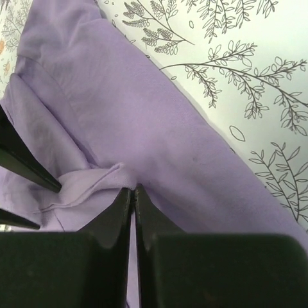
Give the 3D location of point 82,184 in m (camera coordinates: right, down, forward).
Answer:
(-0.055, 0.023, 0.189)

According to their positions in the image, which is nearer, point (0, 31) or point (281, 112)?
point (281, 112)

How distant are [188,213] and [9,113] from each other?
24.0cm

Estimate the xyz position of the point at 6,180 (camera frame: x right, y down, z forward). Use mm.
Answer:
(-152, 28, 249)

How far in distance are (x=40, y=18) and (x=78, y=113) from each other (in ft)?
0.382

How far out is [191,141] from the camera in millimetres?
148

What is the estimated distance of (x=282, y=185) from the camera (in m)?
0.125

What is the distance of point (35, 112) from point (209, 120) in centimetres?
17.1

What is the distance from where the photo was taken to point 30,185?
0.744ft

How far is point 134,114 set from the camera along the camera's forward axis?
174 millimetres

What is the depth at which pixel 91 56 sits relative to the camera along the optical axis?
0.199 meters

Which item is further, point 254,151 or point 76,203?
point 76,203

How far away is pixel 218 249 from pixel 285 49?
127 mm

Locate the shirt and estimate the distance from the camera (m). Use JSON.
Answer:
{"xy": [186, 147], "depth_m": 0.148}

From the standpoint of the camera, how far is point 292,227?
118 millimetres

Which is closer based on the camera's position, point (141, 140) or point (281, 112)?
point (281, 112)

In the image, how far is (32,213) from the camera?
222 mm

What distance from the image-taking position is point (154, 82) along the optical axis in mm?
168
